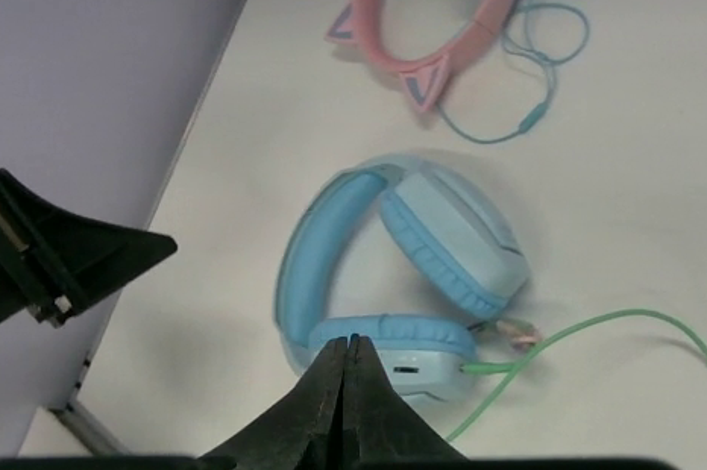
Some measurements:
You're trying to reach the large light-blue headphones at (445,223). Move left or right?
Right for the large light-blue headphones at (445,223).
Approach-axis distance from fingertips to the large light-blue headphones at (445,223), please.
The large light-blue headphones at (445,223): 0.171 meters.
